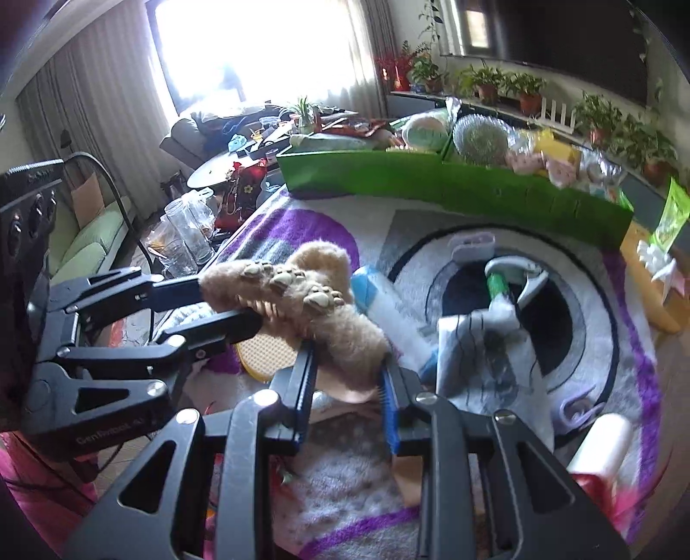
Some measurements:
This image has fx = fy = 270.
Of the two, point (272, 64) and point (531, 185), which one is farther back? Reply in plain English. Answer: I'd go with point (272, 64).
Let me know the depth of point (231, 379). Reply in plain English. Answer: 0.21m or so.
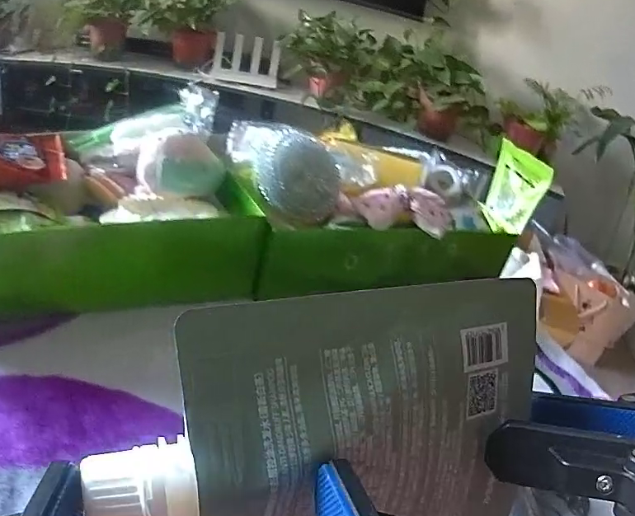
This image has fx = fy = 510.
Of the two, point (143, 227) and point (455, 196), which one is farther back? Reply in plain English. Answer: I'd go with point (455, 196).
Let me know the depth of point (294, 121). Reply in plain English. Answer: 1.65m or so.
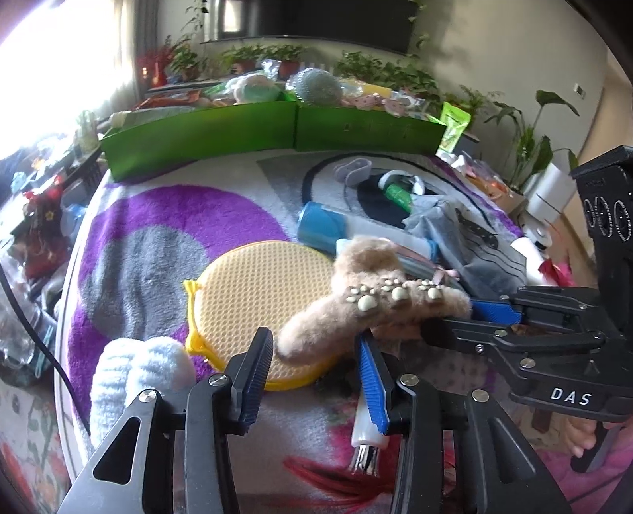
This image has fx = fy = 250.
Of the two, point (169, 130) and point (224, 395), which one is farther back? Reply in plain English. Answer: I'd go with point (169, 130).
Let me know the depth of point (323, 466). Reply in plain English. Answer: 0.08m or so.
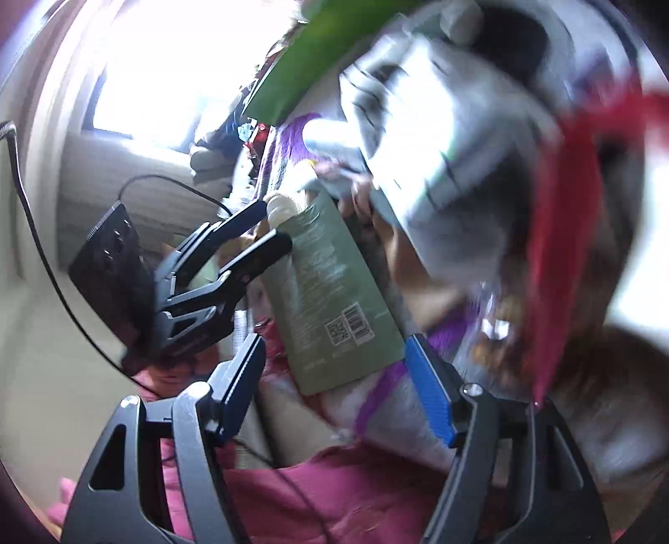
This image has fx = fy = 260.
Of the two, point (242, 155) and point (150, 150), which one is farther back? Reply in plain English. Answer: I'd go with point (150, 150).
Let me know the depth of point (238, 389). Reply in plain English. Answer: 0.08m or so.
